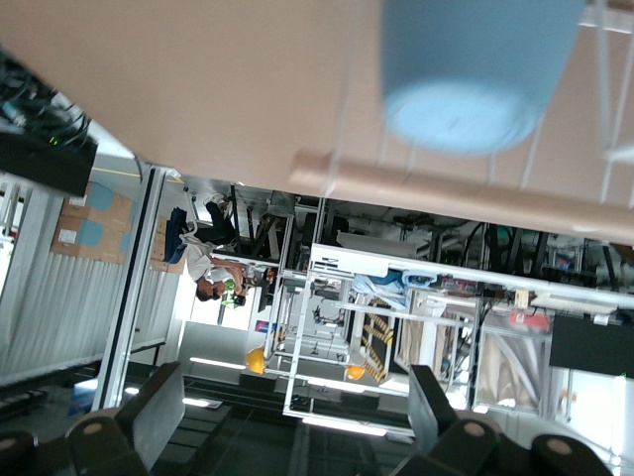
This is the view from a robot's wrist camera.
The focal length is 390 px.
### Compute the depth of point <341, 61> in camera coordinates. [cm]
37.5 centimetres

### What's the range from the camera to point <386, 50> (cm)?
20.3 centimetres

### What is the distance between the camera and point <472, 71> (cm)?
17.7 centimetres

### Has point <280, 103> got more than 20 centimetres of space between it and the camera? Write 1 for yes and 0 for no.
1

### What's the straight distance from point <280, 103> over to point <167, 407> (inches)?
16.3 inches

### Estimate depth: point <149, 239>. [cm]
84.4 centimetres

